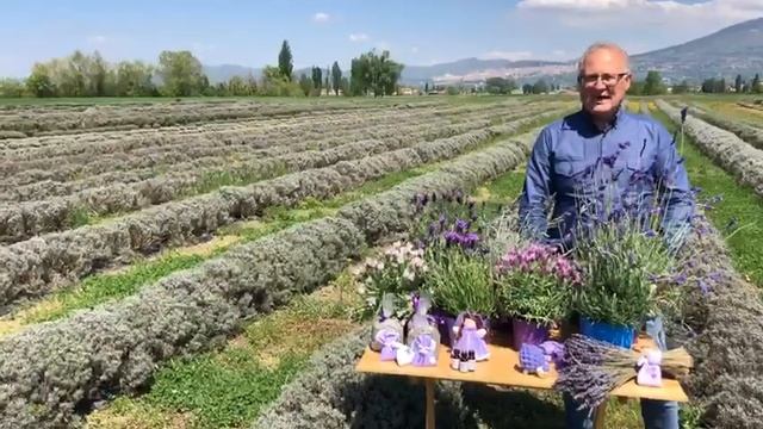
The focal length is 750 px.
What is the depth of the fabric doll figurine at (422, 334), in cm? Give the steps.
Opposite edges: (426, 296), (420, 366)
Physical size ~ 31.3 cm
Apparent size = sqrt((426 - 420)**2 + (366 - 296)**2) = 70 px
Distance = focal length * physical size / apparent size = 750 * 31.3 / 70 = 335.4 cm
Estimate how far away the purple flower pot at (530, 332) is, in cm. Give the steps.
Opposite edges: (513, 334), (548, 334)
Physical size ~ 16.0 cm
Apparent size = 548 - 513 = 35 px
Distance = focal length * physical size / apparent size = 750 * 16.0 / 35 = 342.9 cm
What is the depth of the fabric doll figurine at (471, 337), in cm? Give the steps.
Opposite edges: (475, 314), (475, 360)
Physical size ~ 20.6 cm
Apparent size = 360 - 314 = 46 px
Distance = focal length * physical size / apparent size = 750 * 20.6 / 46 = 335.9 cm
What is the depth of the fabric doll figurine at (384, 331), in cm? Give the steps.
Opposite edges: (393, 294), (382, 360)
Physical size ~ 30.8 cm
Apparent size = sqrt((393 - 382)**2 + (360 - 294)**2) = 67 px
Distance = focal length * physical size / apparent size = 750 * 30.8 / 67 = 344.8 cm
